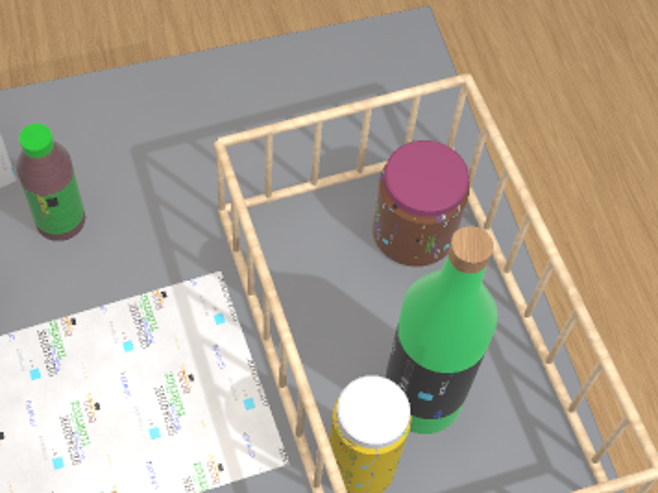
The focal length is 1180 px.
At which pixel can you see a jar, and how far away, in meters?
[368,434], 0.945 meters

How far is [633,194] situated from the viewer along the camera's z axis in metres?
2.298

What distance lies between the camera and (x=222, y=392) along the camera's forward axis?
1.115m

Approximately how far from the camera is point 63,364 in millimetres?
1120

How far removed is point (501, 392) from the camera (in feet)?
3.712

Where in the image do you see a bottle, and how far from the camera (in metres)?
[444,333], 0.930 metres

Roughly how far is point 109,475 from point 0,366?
0.510 feet

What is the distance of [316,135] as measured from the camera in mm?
1135

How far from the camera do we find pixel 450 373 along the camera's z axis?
0.977 m

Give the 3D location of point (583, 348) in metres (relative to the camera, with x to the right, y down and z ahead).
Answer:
(0.448, 0.180, 2.141)

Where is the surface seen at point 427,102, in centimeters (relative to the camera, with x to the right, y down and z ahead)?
(10.6, -15.6, 128.6)

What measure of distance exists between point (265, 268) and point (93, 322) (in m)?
0.216

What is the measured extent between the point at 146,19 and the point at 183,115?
49.22 inches

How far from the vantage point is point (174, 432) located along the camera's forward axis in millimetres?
1094

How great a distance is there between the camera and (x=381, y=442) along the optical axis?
3.096 feet
